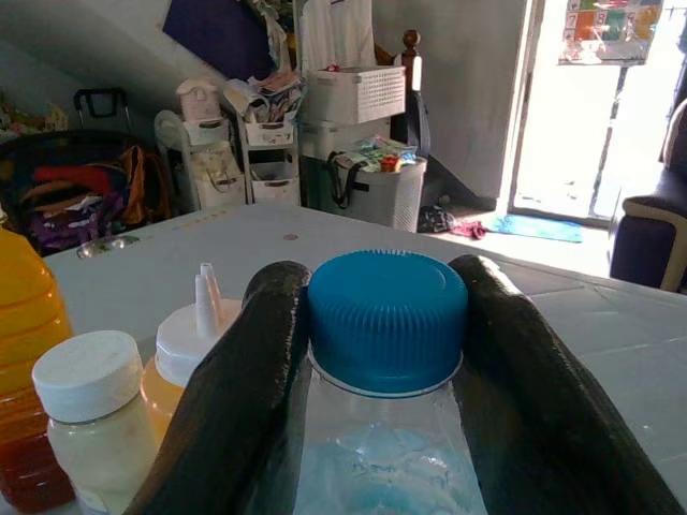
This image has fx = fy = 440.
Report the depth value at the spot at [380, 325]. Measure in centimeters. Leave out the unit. 7.2
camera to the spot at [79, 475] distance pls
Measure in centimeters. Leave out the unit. 17.4
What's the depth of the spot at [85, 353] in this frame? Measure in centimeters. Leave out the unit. 18.6
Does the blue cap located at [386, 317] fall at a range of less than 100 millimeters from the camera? Yes
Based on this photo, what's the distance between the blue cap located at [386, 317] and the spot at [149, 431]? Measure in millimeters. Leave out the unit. 159
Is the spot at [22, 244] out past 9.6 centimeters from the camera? Yes
